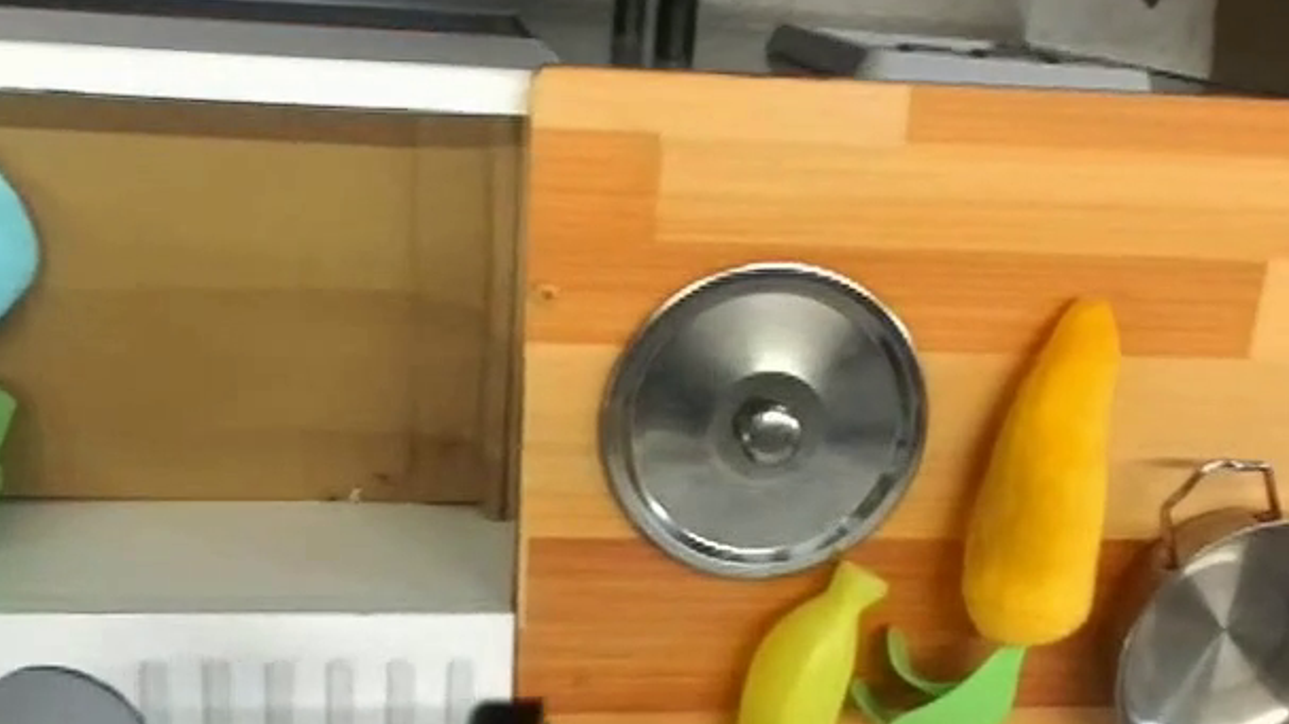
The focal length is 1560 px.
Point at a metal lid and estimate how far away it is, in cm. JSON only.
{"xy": [765, 410], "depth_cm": 46.4}
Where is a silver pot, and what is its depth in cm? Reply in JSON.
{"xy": [1275, 633], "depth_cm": 48.6}
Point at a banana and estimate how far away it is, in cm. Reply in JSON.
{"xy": [803, 665], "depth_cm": 47.7}
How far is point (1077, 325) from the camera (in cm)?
46.0
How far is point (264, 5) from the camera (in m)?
0.905
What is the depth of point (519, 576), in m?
0.479
